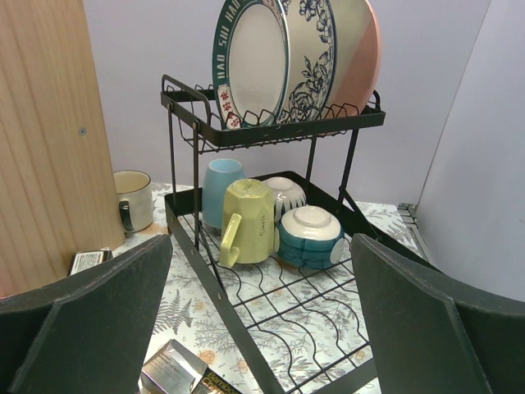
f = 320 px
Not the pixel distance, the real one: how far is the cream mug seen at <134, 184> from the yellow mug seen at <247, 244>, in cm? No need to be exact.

roughly 26 cm

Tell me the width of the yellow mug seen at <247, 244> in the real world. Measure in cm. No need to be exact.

roughly 8 cm

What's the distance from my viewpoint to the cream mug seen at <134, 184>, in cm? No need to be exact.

roughly 58 cm

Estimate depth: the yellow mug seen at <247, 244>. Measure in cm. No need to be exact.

roughly 47 cm

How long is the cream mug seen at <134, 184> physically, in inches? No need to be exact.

roughly 4 in

